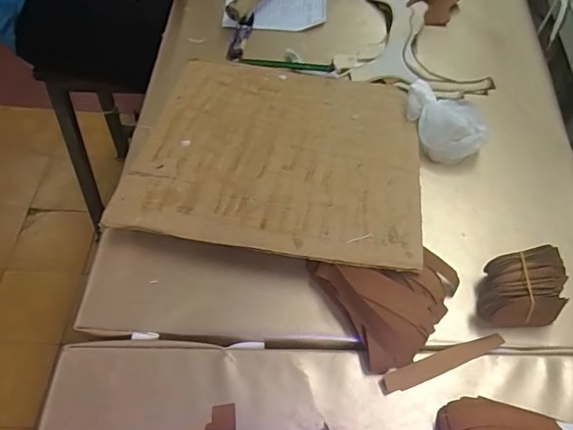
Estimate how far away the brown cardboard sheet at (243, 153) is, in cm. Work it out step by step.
Edge pixels: (103, 214), (422, 260)
Physical size parallel to the image plane ≈ 34.5 cm
Size in the image = √((422 − 103)² + (260 − 214)²) = 322 px
Focal length ≈ 480 px
Distance from the camera = focal length × physical size / size in the image = 480 × 34.5 / 322 = 51.4 cm
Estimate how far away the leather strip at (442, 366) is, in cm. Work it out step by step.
Edge pixels: (380, 388), (502, 337)
Physical size parallel to the image plane ≈ 11.8 cm
Size in the image = √((502 − 380)² + (388 − 337)²) = 132 px
Distance from the camera = focal length × physical size / size in the image = 480 × 11.8 / 132 = 42.9 cm
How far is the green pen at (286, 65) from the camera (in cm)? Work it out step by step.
Edge pixels: (240, 62), (335, 68)
Physical size parallel to the image plane ≈ 12.1 cm
Size in the image = √((335 − 240)² + (68 − 62)²) = 95 px
Distance from the camera = focal length × physical size / size in the image = 480 × 12.1 / 95 = 61.1 cm
